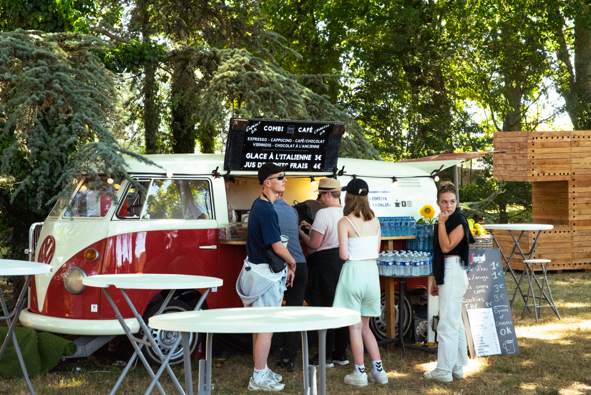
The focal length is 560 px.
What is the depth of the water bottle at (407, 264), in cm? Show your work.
Endpoints: (407, 254), (406, 275)
Real span ≈ 24.2 cm
Span in the image = sqrt((407 - 406)^2 + (275 - 254)^2) = 21 px
Distance from the camera = focal length * real span / span in the image = 560 * 24.2 / 21 = 645.3 cm
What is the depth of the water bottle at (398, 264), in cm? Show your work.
Endpoints: (396, 251), (398, 275)
Real span ≈ 27.5 cm
Span in the image = sqrt((398 - 396)^2 + (275 - 251)^2) = 24 px
Distance from the camera = focal length * real span / span in the image = 560 * 27.5 / 24 = 641.7 cm
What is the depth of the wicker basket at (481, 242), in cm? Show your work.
Endpoints: (469, 244), (493, 243)
Real span ≈ 29.4 cm
Span in the image = sqrt((493 - 469)^2 + (244 - 243)^2) = 24 px
Distance from the camera = focal length * real span / span in the image = 560 * 29.4 / 24 = 686.0 cm
